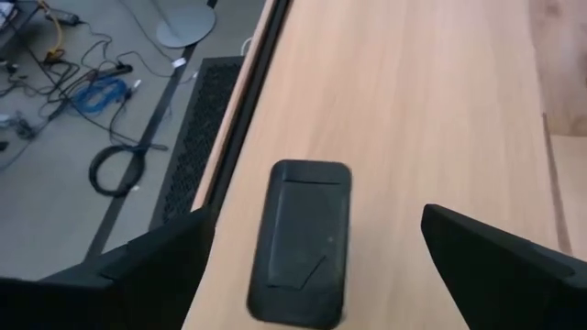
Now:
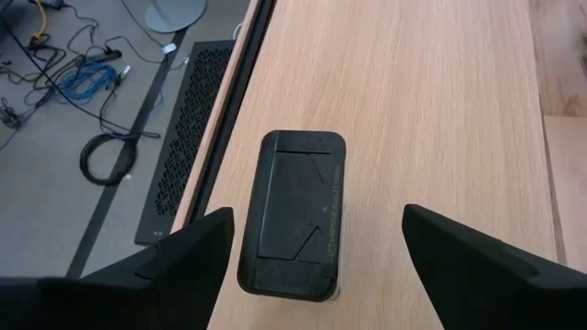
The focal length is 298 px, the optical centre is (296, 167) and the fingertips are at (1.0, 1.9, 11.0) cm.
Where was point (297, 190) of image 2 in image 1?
[305, 220]
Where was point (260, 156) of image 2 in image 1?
[269, 185]
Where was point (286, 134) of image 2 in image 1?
[294, 164]
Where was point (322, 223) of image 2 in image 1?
[329, 253]
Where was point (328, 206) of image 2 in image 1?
[335, 237]
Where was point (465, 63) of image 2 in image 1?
[469, 85]
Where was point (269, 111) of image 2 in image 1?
[276, 133]
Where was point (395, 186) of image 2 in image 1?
[401, 203]
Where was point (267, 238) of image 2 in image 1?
[275, 267]
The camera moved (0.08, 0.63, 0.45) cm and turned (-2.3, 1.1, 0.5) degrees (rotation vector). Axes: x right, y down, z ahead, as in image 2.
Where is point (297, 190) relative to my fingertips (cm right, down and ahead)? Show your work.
Same point in image 1: (305, 220)
Lens distortion: small
With the camera's turn undone = (305, 220) rotated by (2.3, -1.1, -0.5) degrees = (300, 208)
Shift in y = 208 - 190 = 18 px
Pixels from centre = 208 - 167 = 41 px
Depth = (focal length * move down - pixels from centre * move ahead) / shift = (298 * 0.63 - 41 * 0.45) / 18 = (187.74 - 18.45) / 18 = 169.29 / 18 = 9.4 cm
Right of the camera = (x - centre x) * depth / focal length = (297 - 296) * 9.4 / 298 = 0.0 cm
Down from the camera = (y - centre y) * depth / focal length = (190 - 167) * 9.4 / 298 = 0.7 cm
From the fingertips = (right, down, depth) - fingertips = (0.0, 0.7, 9.4) - (1.0, 1.9, 11.0) = (-1.0, -1.2, -1.6) cm
Between the fingers? maybe
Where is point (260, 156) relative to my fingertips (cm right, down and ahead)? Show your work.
Same point in image 1: (269, 185)
Lens distortion: small
With the camera's turn undone = (269, 185) rotated by (2.3, -1.1, -0.5) degrees = (263, 173)
Shift in y = 173 - 156 = 17 px
Pixels from centre = 173 - 167 = 6 px
Depth = (focal length * move down - pixels from centre * move ahead) / shift = (298 * 0.63 - 6 * 0.45) / 17 = (187.74 - 2.7) / 17 = 185.04 / 17 = 10.9 cm
Right of the camera = (x - centre x) * depth / focal length = (260 - 296) * 10.9 / 298 = -1.3 cm
Down from the camera = (y - centre y) * depth / focal length = (156 - 167) * 10.9 / 298 = -0.4 cm
From the fingertips = (right, down, depth) - fingertips = (-1.3, -0.4, 10.9) - (1.0, 1.9, 11.0) = (-2.3, -2.3, -0.1) cm
Between the fingers? no
